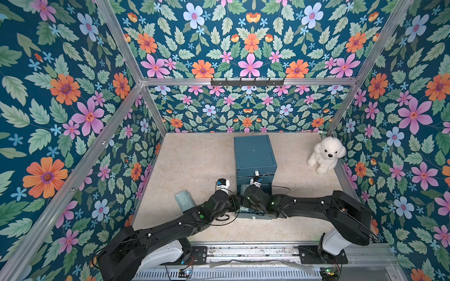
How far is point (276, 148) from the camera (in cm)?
115.8
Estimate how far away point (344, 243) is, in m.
0.542
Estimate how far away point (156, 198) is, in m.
0.923
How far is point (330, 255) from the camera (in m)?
0.637
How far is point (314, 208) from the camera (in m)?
0.510
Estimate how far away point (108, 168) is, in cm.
75.3
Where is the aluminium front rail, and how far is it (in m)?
(287, 261), 0.738 m
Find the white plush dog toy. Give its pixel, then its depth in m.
(327, 153), 0.907 m
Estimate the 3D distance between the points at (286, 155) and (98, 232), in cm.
101.1
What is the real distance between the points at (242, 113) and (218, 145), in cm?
27.0
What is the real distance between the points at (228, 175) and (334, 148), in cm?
59.4
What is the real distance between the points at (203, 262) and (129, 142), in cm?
68.6
